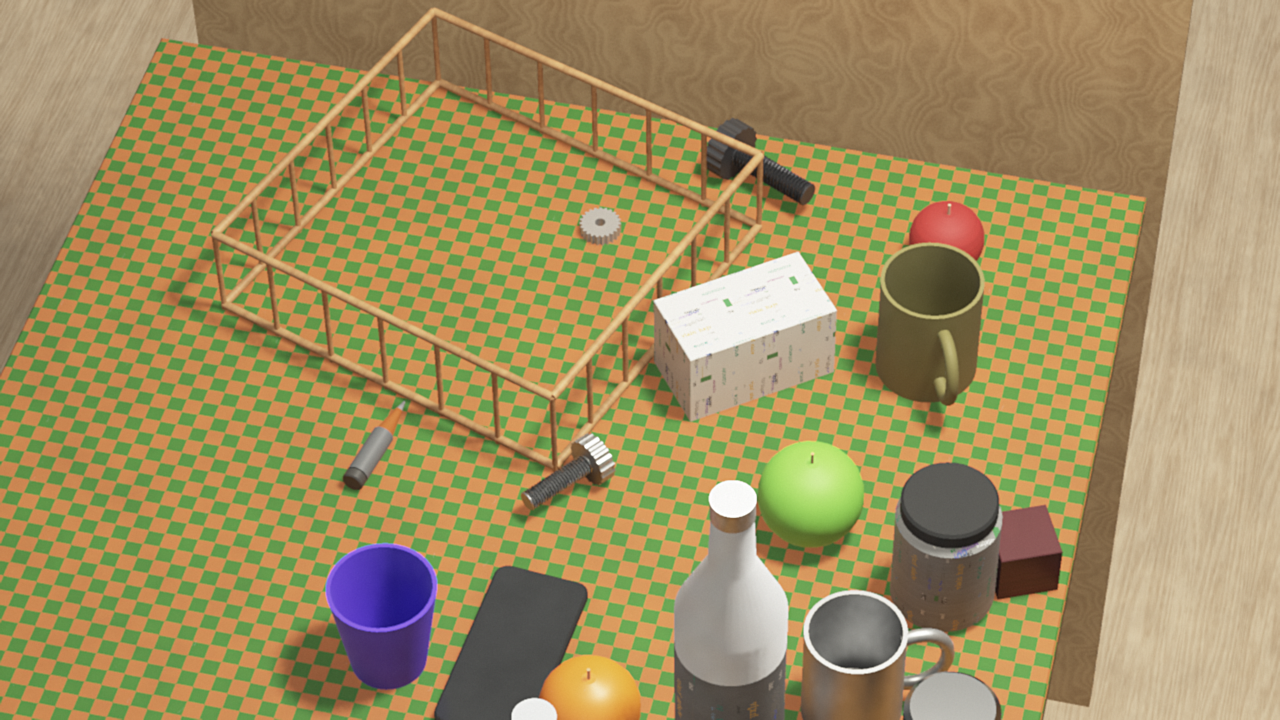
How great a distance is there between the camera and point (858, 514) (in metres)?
2.589

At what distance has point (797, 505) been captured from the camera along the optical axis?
8.412ft

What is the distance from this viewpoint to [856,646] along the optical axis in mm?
2516

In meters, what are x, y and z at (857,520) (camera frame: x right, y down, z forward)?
(0.161, 0.119, 2.597)

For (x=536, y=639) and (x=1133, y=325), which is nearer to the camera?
(x=536, y=639)

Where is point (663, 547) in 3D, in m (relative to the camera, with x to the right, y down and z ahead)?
(0.017, 0.139, 2.616)

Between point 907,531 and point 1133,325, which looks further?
point 1133,325

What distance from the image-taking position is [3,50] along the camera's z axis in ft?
13.733

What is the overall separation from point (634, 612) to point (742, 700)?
0.763 ft

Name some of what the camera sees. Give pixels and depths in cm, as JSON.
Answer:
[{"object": "gear", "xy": [600, 226], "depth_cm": 282.1}, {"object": "bottle", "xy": [730, 622], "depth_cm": 230.9}]

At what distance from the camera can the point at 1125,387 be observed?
10.407 feet

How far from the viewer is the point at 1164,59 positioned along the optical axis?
2869 millimetres

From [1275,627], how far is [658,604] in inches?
47.48

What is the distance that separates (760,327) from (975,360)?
0.174 metres

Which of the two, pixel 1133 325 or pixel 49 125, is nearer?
pixel 1133 325

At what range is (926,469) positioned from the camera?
2517 mm

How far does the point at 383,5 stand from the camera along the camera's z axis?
9.961 feet

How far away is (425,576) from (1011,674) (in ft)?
1.404
